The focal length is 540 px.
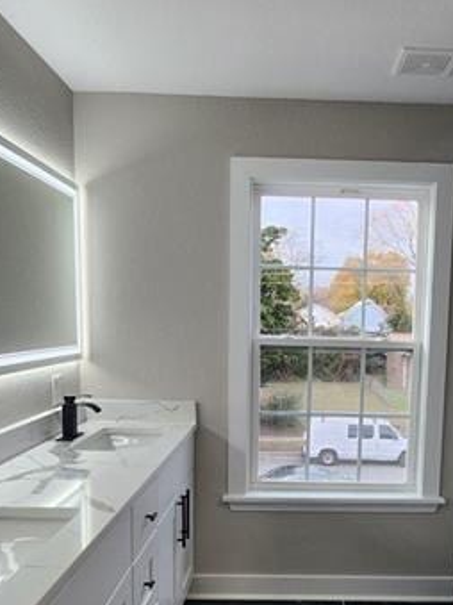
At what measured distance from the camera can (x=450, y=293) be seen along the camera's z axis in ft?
8.31

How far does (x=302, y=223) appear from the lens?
272cm

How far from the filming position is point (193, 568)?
2595mm

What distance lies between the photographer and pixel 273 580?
2524 millimetres

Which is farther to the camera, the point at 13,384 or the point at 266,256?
the point at 266,256

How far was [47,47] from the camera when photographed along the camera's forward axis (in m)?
2.40

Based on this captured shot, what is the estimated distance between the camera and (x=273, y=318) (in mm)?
2703

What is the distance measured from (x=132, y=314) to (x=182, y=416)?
1.81ft

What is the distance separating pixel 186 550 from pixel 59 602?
1424 millimetres

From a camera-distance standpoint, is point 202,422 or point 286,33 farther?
point 202,422

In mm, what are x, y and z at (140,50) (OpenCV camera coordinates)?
(-307, -947, 2351)

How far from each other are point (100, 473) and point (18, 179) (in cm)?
115

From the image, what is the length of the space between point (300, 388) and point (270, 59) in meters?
1.46

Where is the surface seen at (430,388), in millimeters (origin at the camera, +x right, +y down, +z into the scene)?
(1024, 439, 2513)

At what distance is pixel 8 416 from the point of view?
2.07 m

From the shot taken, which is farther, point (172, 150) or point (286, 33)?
point (172, 150)

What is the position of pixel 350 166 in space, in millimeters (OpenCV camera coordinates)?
(609, -611, 2604)

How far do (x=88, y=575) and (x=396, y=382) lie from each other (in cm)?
185

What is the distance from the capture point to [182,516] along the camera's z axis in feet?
7.54

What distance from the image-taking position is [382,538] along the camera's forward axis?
249cm

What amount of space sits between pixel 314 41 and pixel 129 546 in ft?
6.20
